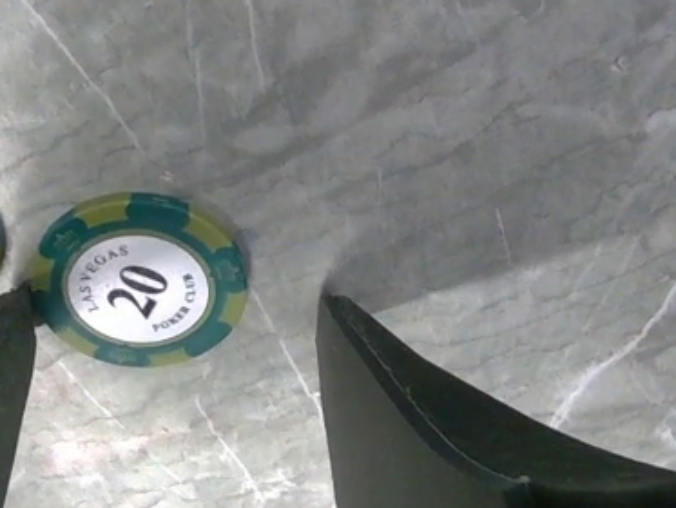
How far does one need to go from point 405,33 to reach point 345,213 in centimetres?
3.4

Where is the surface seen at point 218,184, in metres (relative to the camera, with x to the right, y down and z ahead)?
(-0.021, -0.012, 0.134)

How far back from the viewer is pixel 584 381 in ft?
0.578

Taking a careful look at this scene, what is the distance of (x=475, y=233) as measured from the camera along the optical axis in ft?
0.485

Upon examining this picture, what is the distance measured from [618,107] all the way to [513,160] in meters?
0.018

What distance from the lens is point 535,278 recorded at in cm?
15.6

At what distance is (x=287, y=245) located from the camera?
14.4 cm

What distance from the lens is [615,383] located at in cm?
17.8

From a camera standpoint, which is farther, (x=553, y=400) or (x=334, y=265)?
(x=553, y=400)

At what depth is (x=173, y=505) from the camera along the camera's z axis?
18.8cm

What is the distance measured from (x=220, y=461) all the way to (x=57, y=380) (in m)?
0.043

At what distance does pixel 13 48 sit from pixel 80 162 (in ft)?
0.074

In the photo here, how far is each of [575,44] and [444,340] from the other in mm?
63

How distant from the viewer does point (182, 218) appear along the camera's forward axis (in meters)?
0.135

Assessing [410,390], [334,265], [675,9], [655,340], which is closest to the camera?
[410,390]

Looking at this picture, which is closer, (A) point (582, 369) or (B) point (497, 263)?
(B) point (497, 263)

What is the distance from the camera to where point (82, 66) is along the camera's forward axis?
0.384 ft

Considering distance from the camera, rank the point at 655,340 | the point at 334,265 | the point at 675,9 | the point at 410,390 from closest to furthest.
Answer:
the point at 410,390, the point at 675,9, the point at 334,265, the point at 655,340

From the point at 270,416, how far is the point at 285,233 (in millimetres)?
49

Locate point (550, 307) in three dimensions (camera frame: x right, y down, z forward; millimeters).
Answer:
(40, 10, 162)

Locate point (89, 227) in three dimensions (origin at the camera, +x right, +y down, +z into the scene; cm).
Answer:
(-4.4, -0.5, 13.4)

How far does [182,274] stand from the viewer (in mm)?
143

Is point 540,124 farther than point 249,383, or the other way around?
point 249,383
